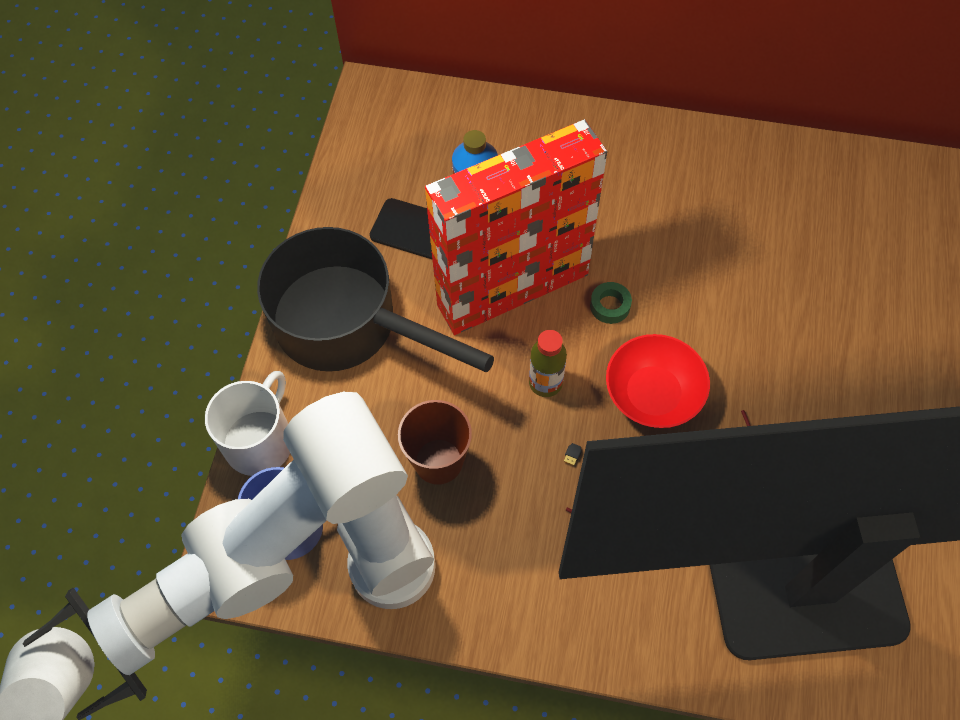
> Give me the depth of the point at (910, 548).
It's about 4.1 feet away.
> What depth would a depth sensor at the camera report for the cup at (45, 676)?
It's roughly 3.0 feet from the lens.
> Which is closer: the plug at (572, 454), the monitor at (773, 512)?
The monitor is closest.
> How far from the camera would you say the box at (515, 225) is?
About 4.0 feet from the camera.
> Estimate the distance that separates the monitor at (773, 512) and the plug at (572, 454).
1.3 feet or so.
> does the point at (70, 85) sit closer to the lens than the point at (513, 273) does
no
